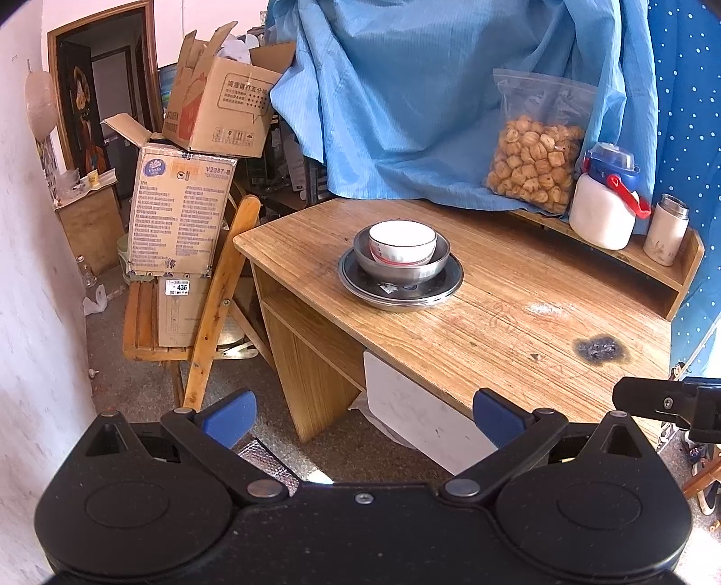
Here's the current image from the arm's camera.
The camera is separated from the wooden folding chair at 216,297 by 0.734m.
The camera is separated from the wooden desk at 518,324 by 0.393m.
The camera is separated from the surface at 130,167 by 3.009m.
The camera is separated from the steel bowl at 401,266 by 0.399m.
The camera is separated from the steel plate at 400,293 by 0.402m.
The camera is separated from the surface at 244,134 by 0.582m.
